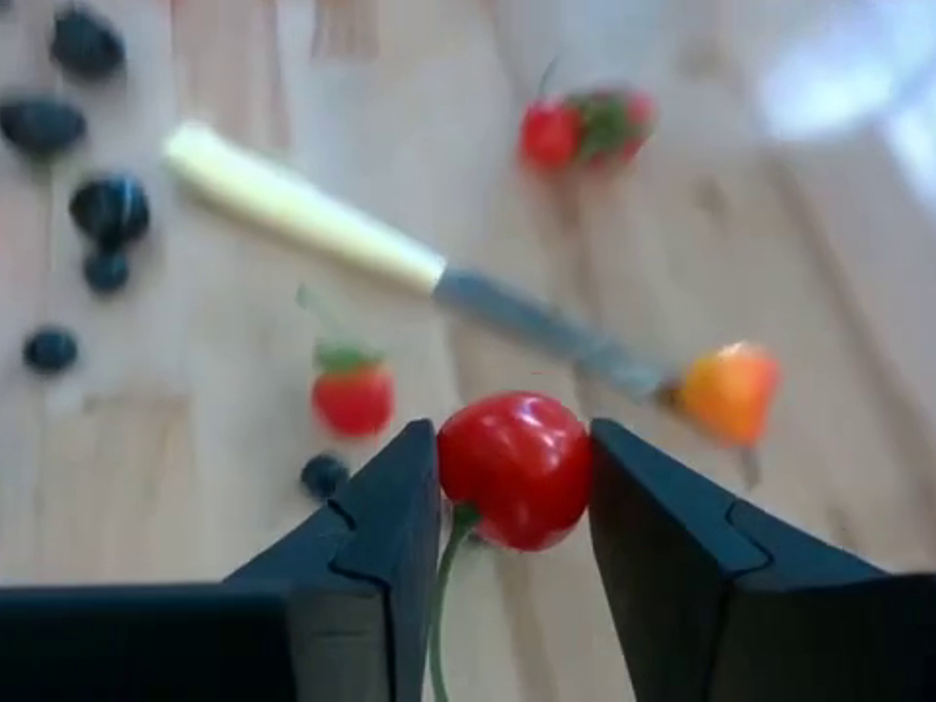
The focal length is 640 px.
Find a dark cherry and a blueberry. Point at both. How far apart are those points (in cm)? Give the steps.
Dark cherry: pixel (110, 213), depth ≈ 20.4 cm
Blueberry: pixel (49, 351), depth ≈ 19.4 cm
Difference across the image ≈ 4.7 cm
Depth difference = 20.4 - 19.4 = 1.0 cm
Distance = √(difference across the image² + depth difference²) = √(4.7² + 1.0²) = 4.8 cm
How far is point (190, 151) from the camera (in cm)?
22.3
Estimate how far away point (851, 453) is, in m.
0.24
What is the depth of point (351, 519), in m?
0.07
